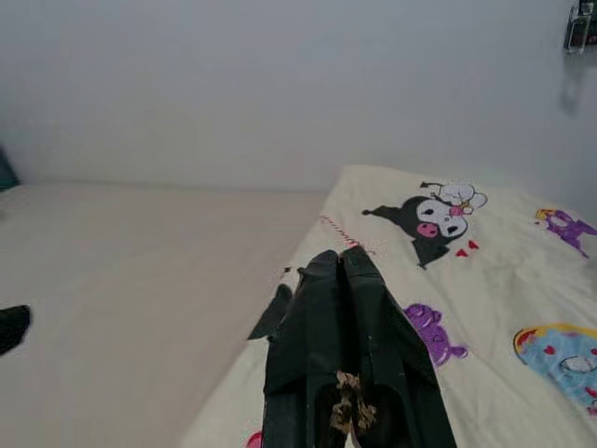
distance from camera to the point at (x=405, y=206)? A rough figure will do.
31 in
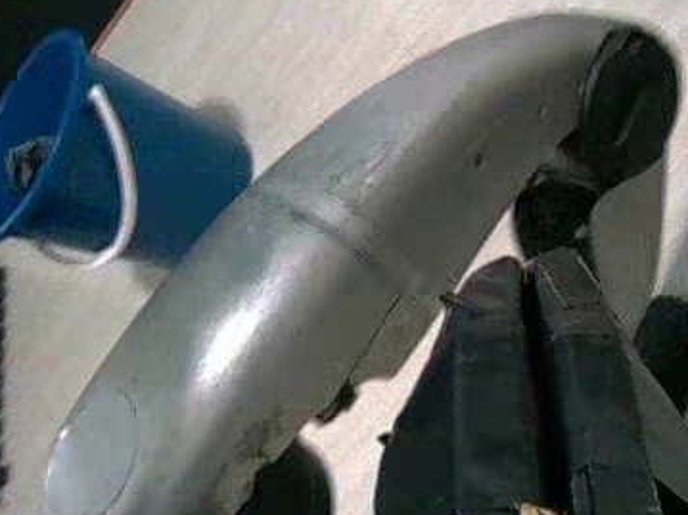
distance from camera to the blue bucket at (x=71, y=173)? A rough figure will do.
36 in
